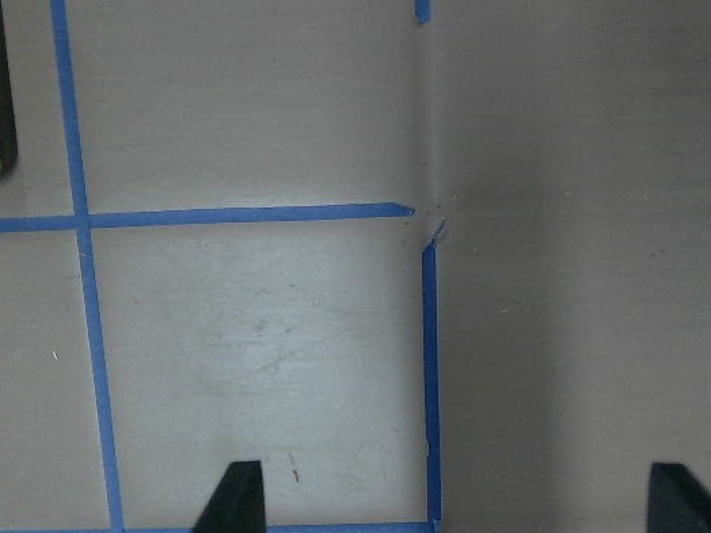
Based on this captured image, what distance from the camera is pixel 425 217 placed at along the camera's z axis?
0.43 m

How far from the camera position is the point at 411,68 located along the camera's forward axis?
41.8 centimetres

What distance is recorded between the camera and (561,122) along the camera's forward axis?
1.368ft

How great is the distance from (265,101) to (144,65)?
3.26 inches

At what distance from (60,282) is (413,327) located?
0.25m

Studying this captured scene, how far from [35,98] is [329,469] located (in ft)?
1.07

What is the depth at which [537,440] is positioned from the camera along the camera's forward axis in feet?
1.47

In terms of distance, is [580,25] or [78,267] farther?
[78,267]

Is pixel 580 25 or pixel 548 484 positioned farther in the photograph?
pixel 548 484

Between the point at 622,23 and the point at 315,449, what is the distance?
0.36m

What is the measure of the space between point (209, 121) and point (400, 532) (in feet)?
1.07

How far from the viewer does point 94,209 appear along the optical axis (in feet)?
1.46

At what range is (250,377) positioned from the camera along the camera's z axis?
0.45 metres

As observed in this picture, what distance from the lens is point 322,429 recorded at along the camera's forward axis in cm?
45.7

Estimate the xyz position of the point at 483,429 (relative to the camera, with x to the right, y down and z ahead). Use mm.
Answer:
(93, 118, 450)

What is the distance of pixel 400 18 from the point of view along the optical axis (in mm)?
414

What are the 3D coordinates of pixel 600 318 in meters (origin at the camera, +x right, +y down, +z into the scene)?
(0.172, 0.036, 0.434)

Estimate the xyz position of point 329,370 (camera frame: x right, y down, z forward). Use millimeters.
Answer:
(-19, 75, 450)

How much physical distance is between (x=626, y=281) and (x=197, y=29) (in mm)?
336

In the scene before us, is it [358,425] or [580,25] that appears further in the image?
[358,425]

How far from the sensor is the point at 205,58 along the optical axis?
1.394 ft
